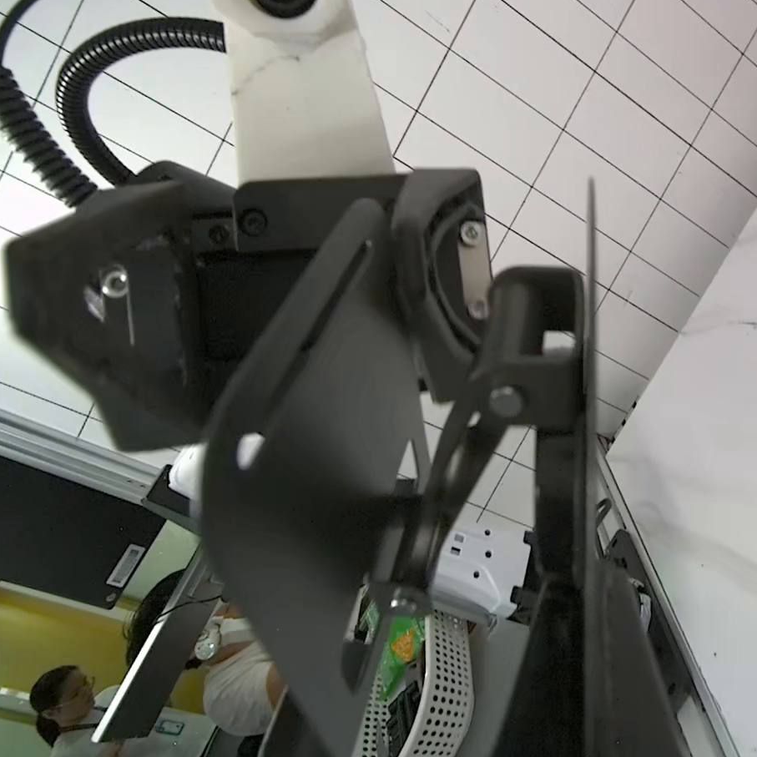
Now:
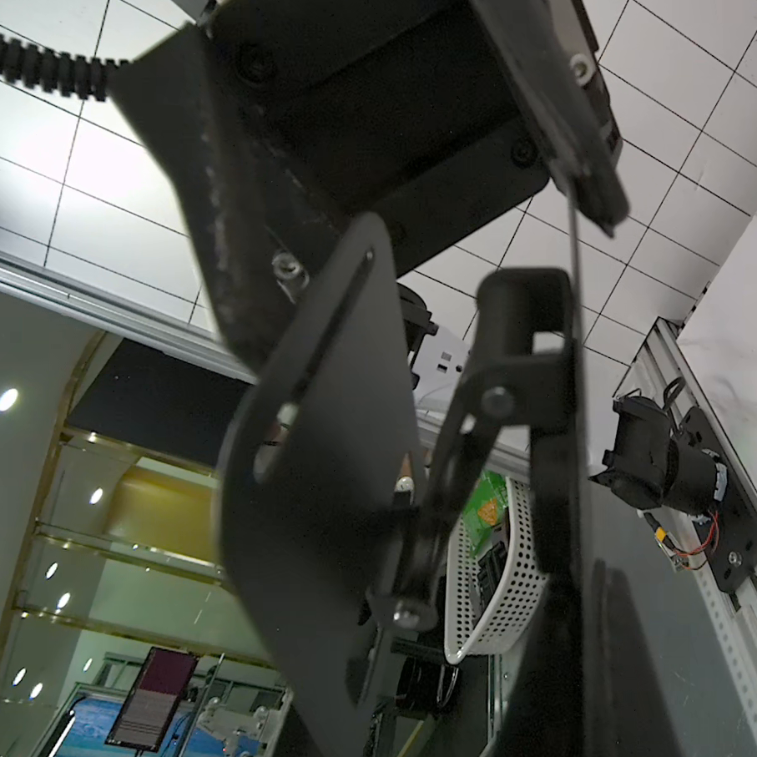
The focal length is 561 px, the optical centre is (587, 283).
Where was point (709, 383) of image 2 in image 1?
[636, 504]
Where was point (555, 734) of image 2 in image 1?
on the gripper
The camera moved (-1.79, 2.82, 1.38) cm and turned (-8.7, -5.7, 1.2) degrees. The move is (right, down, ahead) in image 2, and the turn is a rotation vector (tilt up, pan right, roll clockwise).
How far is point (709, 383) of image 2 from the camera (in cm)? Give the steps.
Same point in image 1: (636, 504)
Lens distortion: small, but non-square pixels can throw off triangulation
Estimated depth ≈ 68.8 cm
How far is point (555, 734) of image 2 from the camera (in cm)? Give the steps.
Same point in image 1: it moves with the camera, so can't triangulate
Estimated depth ≈ 6.2 cm
